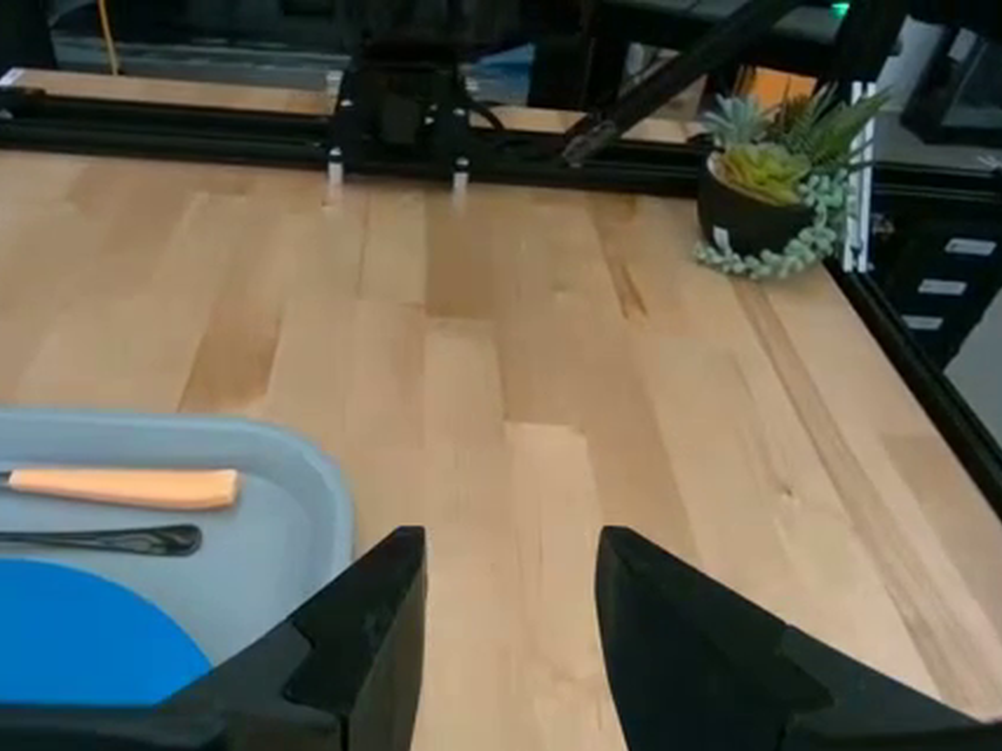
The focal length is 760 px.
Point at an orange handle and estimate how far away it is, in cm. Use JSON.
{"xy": [149, 489], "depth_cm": 38.0}
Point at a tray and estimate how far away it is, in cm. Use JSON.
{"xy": [275, 552], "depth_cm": 37.4}
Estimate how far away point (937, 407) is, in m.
0.508
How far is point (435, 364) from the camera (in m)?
0.495
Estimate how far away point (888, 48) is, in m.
0.627
